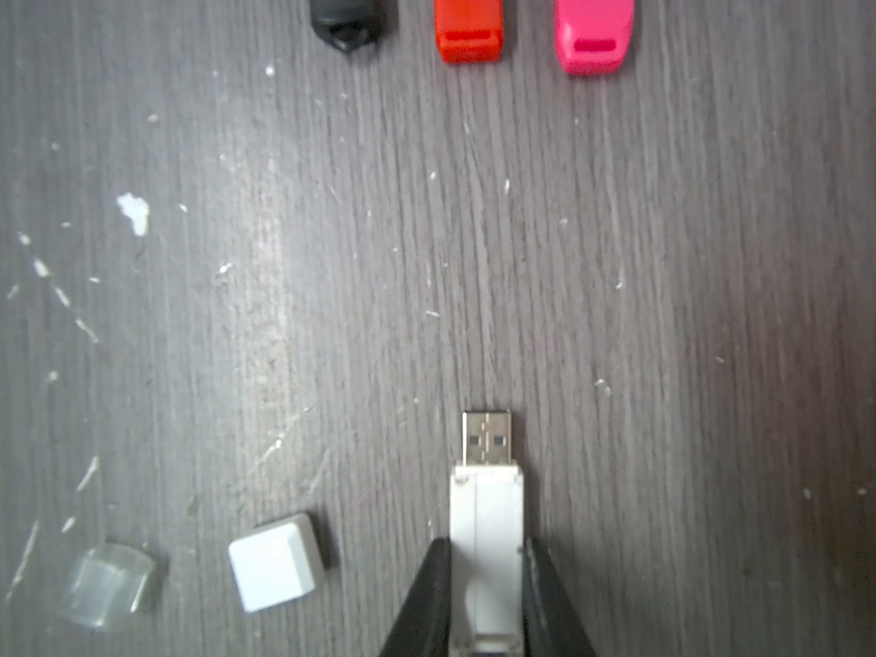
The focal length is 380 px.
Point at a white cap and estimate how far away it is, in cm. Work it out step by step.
Location: (276, 562)
Edges: (264, 526), (288, 601)
Span in the image = √((288 - 264)² + (601 - 526)²) = 79 px
Physical span ≈ 1.8 cm
Distance from the camera = focal length · physical span / span in the image = 380 · 1.8 / 79 = 8.7 cm
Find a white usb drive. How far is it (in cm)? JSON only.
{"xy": [486, 502], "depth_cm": 9.0}
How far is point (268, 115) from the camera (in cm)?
10.0
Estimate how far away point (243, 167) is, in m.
0.10
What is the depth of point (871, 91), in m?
0.10
